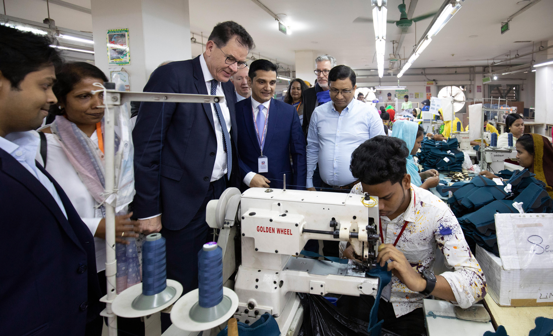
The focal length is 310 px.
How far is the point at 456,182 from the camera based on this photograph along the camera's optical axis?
3.03 m

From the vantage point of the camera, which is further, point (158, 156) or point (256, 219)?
point (158, 156)

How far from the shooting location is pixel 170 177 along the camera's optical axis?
4.81 ft

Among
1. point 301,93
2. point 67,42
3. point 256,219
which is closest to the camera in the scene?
point 256,219

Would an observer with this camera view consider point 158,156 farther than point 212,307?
Yes

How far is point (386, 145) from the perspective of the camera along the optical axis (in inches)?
50.8

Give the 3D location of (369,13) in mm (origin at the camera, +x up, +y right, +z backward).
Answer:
(2946, 1779, -5902)

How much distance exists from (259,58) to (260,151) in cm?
976

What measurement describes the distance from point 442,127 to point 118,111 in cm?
747

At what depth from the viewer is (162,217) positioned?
148cm

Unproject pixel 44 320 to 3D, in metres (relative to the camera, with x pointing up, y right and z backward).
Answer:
(-0.41, -0.62, -0.82)

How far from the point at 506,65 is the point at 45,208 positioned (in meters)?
16.8

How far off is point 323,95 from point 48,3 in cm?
482

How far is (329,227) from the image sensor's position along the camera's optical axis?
3.74 ft

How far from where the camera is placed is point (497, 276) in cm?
133

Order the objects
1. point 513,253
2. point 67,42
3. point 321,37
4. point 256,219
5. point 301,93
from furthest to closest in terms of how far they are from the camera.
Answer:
point 321,37 > point 67,42 > point 301,93 > point 513,253 > point 256,219

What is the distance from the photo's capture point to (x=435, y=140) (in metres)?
4.40

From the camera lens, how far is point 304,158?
7.38ft

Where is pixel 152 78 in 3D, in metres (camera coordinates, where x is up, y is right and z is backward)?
(0.44, -0.60, -1.51)

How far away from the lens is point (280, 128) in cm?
211

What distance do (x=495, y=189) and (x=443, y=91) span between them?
21.9 feet

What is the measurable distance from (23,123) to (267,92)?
1456 millimetres

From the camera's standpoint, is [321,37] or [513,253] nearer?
[513,253]
